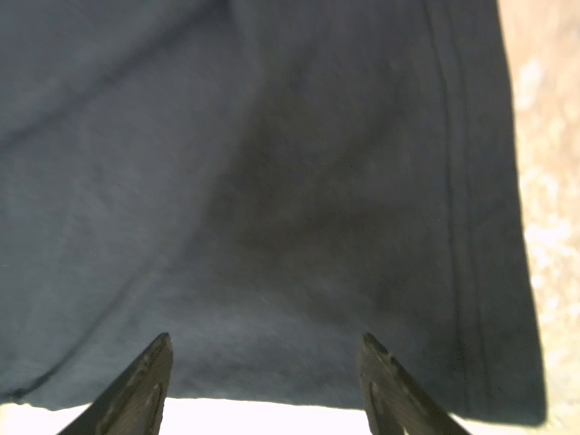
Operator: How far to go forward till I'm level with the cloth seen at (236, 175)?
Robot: approximately 0.059 m
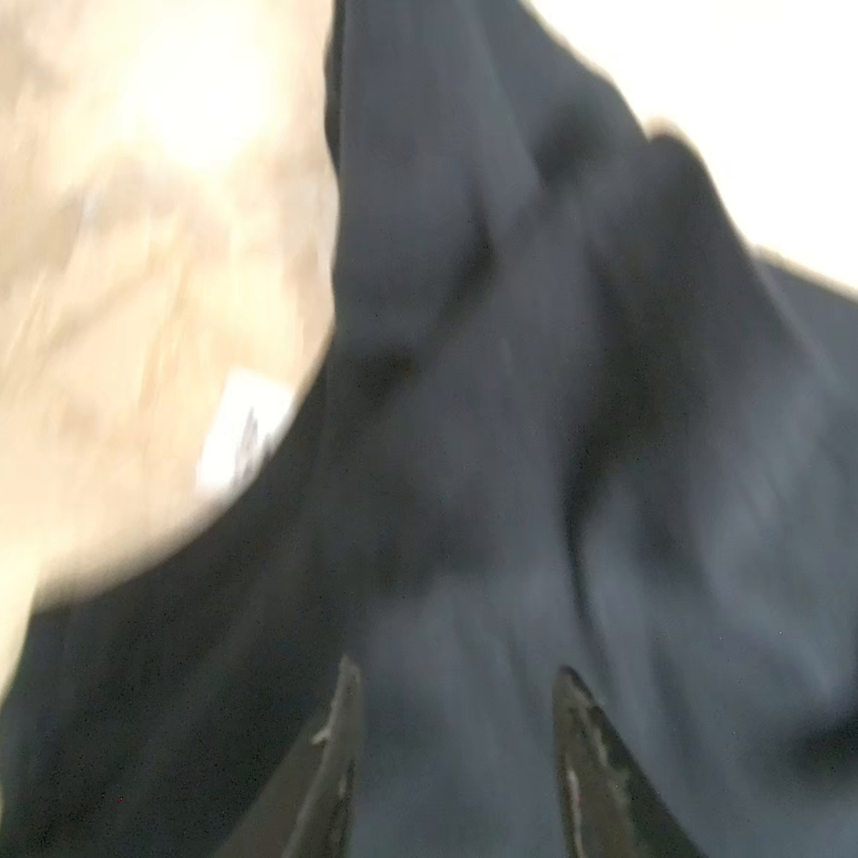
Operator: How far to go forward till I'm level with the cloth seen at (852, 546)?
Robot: approximately 0.045 m
